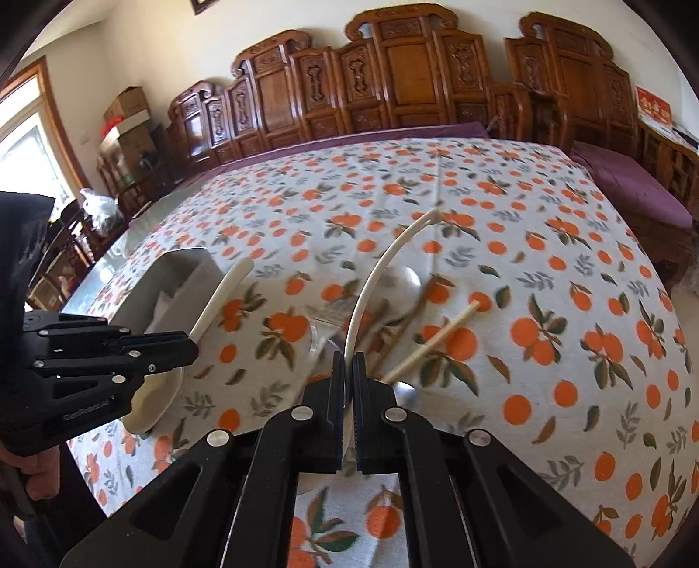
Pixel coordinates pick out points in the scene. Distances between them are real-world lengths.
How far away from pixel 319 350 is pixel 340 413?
127 millimetres

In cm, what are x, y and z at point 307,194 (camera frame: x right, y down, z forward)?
(-6.8, -16.8, 42.4)

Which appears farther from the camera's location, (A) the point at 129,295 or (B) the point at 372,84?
(B) the point at 372,84

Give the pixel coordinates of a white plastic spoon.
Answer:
[370,281]

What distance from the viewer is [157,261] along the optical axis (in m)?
0.29

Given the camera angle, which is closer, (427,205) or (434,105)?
(427,205)

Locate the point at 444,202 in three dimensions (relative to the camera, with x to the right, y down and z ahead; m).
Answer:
(0.124, -0.119, 0.314)

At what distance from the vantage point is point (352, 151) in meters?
0.54

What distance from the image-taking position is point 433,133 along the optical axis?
0.86 metres

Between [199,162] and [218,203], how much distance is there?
1.41 meters

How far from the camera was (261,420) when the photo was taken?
0.18 m

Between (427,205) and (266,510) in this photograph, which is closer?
(266,510)

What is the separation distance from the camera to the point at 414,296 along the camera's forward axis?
8.69 inches

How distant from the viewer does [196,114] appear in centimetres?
127.9

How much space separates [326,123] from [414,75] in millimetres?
492

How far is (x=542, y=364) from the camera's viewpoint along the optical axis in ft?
0.49

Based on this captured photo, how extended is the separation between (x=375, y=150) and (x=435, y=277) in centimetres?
40.4

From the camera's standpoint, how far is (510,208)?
278mm
